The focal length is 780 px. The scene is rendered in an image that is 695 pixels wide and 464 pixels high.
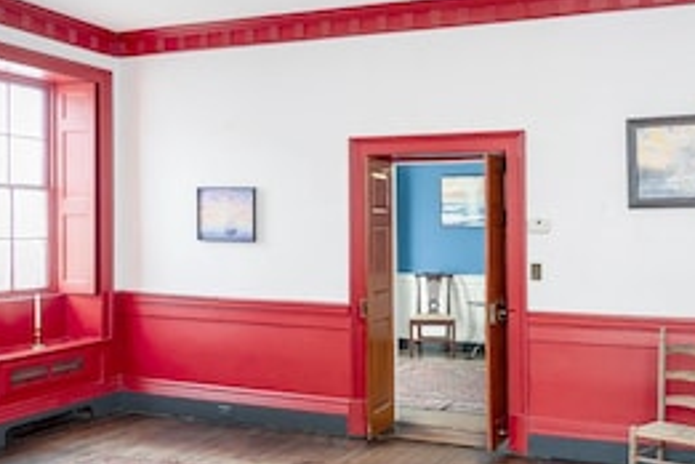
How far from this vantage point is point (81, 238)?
282 inches

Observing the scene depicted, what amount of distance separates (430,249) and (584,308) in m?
5.05

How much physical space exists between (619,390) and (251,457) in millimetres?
2702

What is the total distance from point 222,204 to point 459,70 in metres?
2.35

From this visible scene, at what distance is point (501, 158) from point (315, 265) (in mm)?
1750

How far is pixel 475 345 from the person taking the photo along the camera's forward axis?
33.2 ft

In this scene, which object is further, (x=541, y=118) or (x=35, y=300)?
(x=35, y=300)

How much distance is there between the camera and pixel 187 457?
564 cm

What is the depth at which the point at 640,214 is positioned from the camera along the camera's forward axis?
5232 millimetres

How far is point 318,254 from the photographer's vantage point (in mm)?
6458

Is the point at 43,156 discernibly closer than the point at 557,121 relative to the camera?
No

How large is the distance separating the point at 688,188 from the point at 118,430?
4842mm

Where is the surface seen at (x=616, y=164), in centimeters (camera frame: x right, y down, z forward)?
(189, -46, 532)

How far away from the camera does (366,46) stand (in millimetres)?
6312

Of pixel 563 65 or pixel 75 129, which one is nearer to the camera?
pixel 563 65

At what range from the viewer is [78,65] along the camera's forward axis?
23.0ft

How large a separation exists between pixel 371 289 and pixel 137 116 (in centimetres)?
279

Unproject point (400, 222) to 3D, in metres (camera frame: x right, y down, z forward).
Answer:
(0.77, -0.09, 10.64)

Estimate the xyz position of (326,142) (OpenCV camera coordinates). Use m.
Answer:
(-0.14, -0.69, 6.44)

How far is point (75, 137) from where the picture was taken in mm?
7200

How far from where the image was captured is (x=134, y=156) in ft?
24.2
